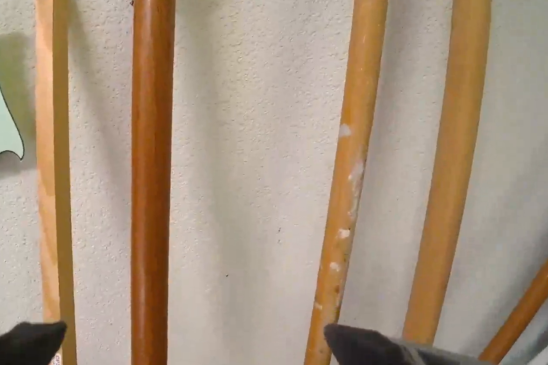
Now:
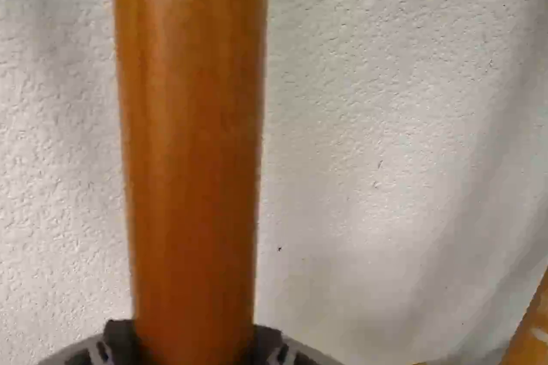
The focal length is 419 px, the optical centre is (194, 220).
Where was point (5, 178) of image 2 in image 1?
[85, 222]
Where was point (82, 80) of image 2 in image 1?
[125, 182]
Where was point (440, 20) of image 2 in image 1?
[297, 157]
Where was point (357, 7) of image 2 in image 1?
[250, 153]
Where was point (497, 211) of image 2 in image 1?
[374, 263]
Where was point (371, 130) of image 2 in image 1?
[269, 210]
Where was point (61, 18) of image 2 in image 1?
[118, 157]
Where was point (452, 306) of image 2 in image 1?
hidden
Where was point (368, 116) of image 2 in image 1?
[266, 203]
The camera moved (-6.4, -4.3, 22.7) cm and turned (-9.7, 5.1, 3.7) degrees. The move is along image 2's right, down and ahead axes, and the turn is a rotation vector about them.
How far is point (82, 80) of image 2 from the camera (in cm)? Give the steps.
Match in image 1: (125, 182)
Lens distortion: small
With the camera's turn undone = (125, 182) rotated by (9.7, -5.1, -3.7) degrees = (78, 113)
Disparity in y = 113 - 80 = 33 px
Pixels from centre = 113 - 220 = -107 px
Depth = (focal length * move down - pixels from centre * move ahead) / disparity = (419 * (-4.3) - (-107) * 22.7) / 33 = (-1801.7 - (-2428.9)) / 33 = 627.2 / 33 = 19.0 cm
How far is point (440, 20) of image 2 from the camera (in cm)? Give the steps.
Match in image 1: (297, 157)
Lens distortion: too large to triangulate
Estimated depth ≈ 20.1 cm
